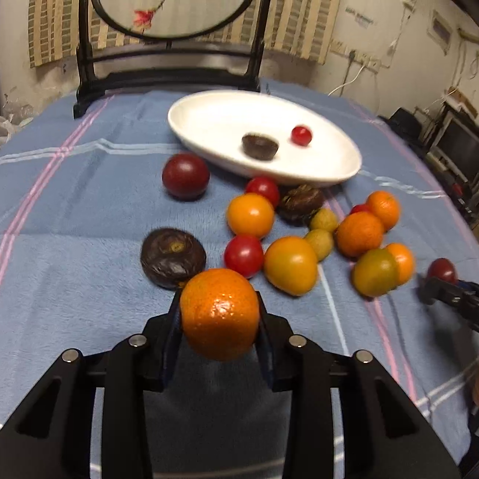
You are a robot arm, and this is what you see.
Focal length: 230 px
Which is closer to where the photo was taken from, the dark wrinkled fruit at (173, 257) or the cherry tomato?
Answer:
The dark wrinkled fruit.
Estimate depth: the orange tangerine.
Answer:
3.6 inches.
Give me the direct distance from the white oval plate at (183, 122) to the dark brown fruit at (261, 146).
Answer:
4.4 inches.
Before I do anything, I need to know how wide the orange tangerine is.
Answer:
1.4 inches.
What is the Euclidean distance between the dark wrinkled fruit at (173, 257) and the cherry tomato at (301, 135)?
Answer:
9.6 inches.
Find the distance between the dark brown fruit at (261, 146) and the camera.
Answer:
8.9 inches.
